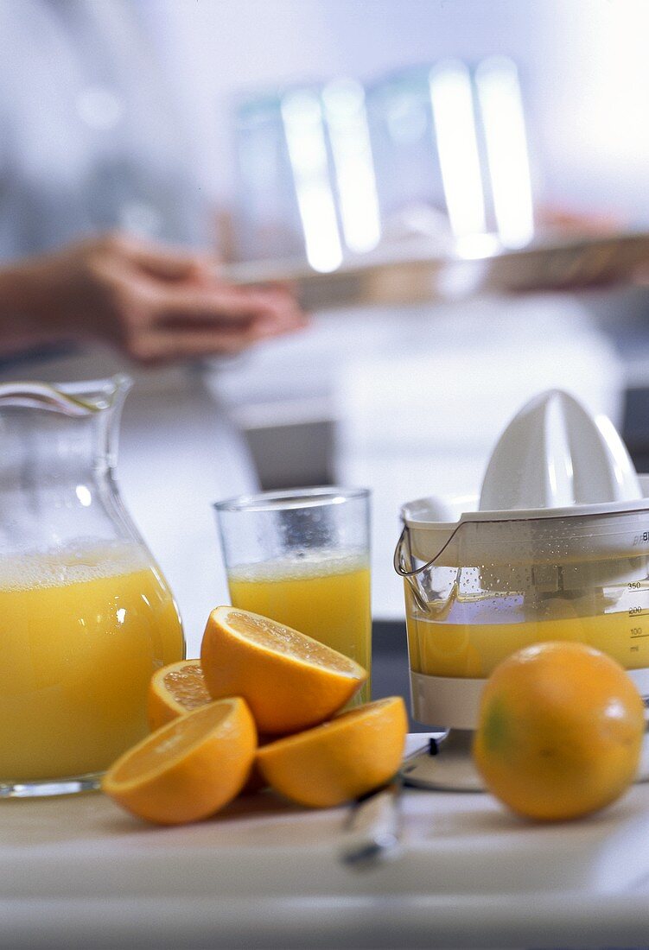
Give me the range from the camera to the drinking glass at (303, 562). In cm, please. Answer: 85.0
Camera-to-halved orange at (275, 671) range? In cm, please. Answer: 71.8
If you measured from the camera, would the point at (617, 737) or the point at (12, 630) be closer? Answer: point at (617, 737)
What's the distance between the halved orange at (275, 671) and the metal utensil handle at (373, 827)? In cm, please. Answer: 9.6
I'd like the distance from the camera to the metal utensil handle at (373, 827). In cm, please. Answer: 65.0
